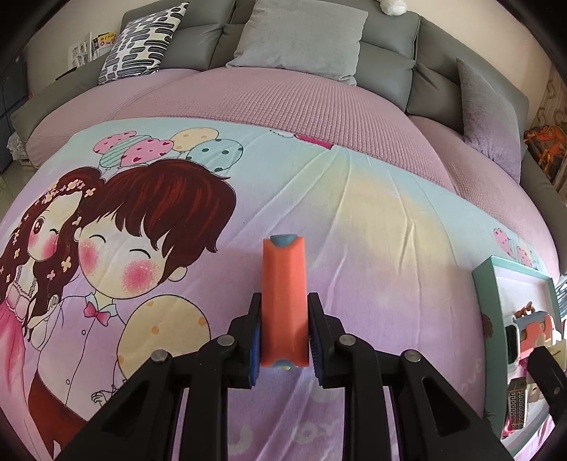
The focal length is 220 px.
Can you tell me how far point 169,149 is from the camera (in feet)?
0.658

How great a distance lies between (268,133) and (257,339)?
0.784 feet

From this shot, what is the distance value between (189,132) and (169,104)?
0.610ft

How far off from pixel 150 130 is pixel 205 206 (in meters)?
0.187

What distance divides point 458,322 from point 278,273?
0.167 meters

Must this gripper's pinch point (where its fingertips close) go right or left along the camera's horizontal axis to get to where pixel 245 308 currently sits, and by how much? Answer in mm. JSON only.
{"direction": "left", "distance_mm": 22}

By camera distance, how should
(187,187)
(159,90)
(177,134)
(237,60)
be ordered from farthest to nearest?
(237,60)
(159,90)
(177,134)
(187,187)

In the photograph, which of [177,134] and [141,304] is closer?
[141,304]

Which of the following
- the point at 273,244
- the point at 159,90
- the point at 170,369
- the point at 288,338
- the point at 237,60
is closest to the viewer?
the point at 170,369

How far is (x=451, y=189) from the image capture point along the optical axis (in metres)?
0.314

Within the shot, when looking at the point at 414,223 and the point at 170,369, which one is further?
the point at 414,223

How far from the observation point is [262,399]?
0.098 metres

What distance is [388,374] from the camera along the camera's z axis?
64 mm

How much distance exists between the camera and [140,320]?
0.111 m

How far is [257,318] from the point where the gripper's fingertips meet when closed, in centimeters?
3.6

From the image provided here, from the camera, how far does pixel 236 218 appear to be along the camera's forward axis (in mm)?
160

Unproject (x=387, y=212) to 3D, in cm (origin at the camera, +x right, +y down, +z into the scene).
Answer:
(10.0, -3.0, 18.9)

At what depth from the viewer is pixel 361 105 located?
389mm

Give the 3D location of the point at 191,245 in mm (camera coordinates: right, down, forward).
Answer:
(-63, 1, 141)

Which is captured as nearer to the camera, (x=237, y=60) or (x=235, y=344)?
(x=235, y=344)

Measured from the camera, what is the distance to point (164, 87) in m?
0.375

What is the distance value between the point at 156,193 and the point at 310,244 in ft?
0.445

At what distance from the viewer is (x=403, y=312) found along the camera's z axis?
5.37 inches

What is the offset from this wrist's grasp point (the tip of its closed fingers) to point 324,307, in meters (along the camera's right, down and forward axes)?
(0.027, 0.005, 0.002)

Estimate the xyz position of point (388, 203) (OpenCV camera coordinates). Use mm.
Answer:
(106, -41, 197)

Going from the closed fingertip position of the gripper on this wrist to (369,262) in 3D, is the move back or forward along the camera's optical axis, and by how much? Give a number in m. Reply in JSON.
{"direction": "forward", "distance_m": 0.024}

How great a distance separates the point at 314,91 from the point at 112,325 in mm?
511
